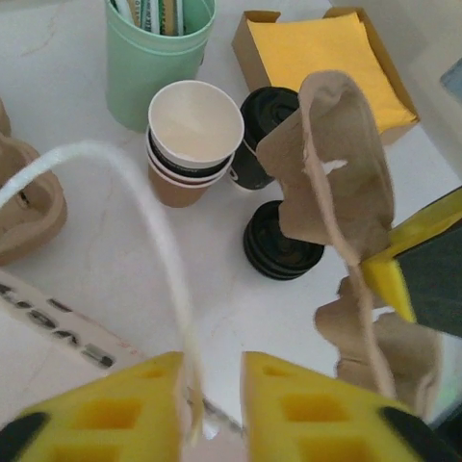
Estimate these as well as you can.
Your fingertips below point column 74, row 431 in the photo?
No.

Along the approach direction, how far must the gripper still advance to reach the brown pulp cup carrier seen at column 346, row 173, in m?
The brown pulp cup carrier seen at column 346, row 173 lies ahead of the gripper tips, along the gripper axis, by 0.182 metres.

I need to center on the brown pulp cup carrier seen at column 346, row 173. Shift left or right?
In the photo, the brown pulp cup carrier seen at column 346, row 173 is found to the right of the gripper.

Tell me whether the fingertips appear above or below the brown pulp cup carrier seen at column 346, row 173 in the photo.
In the photo, the fingertips are below the brown pulp cup carrier seen at column 346, row 173.

